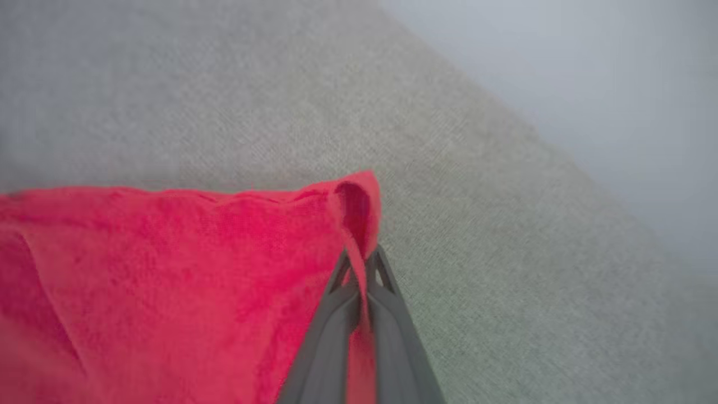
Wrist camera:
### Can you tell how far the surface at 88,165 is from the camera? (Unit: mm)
190

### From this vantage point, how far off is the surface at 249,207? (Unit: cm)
16.4

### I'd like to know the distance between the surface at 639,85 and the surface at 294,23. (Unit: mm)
300

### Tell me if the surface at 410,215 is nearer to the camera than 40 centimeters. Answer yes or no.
yes

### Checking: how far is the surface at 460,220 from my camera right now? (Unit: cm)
18.0

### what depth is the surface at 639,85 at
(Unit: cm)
23.2

